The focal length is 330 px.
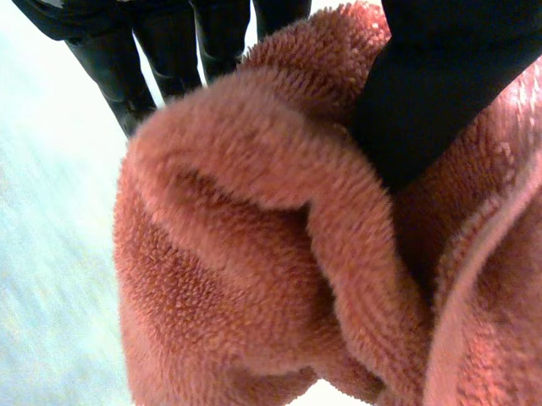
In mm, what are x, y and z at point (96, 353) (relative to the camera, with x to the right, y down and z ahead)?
(-271, 230, 511)

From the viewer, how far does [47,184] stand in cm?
50.4

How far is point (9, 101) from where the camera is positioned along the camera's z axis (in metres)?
0.494

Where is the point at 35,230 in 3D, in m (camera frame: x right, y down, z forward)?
(-0.353, 0.037, 0.493)

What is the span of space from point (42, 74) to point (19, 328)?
1.265 feet

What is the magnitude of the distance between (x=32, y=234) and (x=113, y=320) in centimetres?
17.9

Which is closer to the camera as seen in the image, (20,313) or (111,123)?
(20,313)

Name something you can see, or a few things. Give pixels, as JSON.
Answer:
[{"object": "cloth", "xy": [255, 279]}]

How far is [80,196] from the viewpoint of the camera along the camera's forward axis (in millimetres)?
521

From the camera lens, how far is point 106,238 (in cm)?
53.0

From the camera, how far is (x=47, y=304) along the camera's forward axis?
1.609ft

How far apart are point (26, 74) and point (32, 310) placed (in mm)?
357

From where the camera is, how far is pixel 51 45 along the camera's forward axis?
1.715ft

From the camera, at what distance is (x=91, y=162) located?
20.93 inches

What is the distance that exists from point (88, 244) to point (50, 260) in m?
0.055

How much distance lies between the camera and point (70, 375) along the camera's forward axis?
1.622 feet
